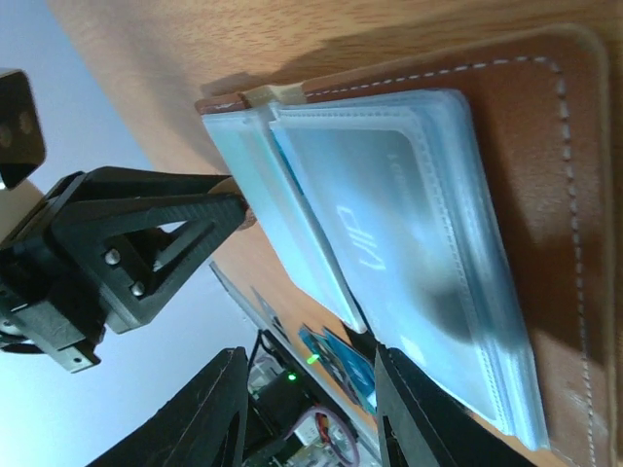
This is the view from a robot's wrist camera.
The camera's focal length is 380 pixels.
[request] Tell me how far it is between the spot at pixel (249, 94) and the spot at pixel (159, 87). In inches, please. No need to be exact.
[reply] Around 5 in, point to point.
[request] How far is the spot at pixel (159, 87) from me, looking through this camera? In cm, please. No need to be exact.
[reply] The spot at pixel (159, 87) sits about 23 cm away.
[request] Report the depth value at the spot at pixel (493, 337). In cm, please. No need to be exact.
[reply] Depth: 9 cm.
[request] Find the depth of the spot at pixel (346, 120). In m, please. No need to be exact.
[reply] Looks like 0.08 m.
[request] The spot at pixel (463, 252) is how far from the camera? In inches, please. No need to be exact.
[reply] It's 3 in away.
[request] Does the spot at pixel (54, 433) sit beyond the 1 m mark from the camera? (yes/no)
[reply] No
